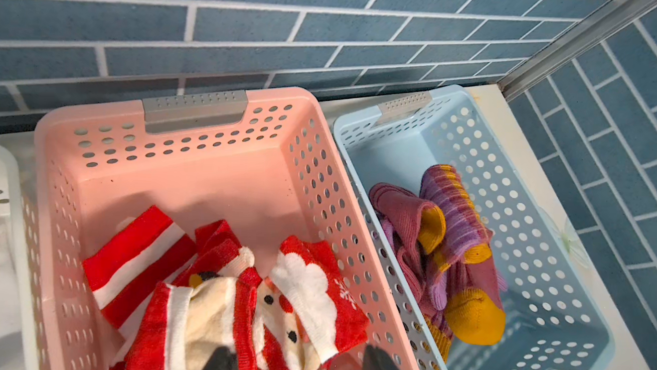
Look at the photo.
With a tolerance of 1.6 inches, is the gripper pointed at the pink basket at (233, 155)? no
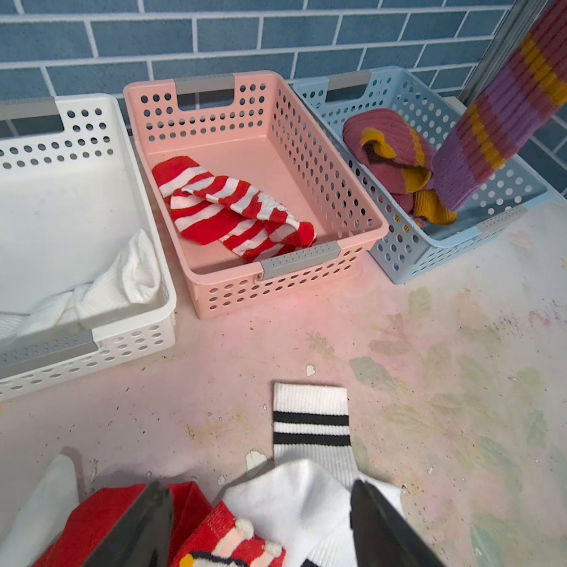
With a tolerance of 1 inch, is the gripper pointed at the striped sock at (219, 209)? no
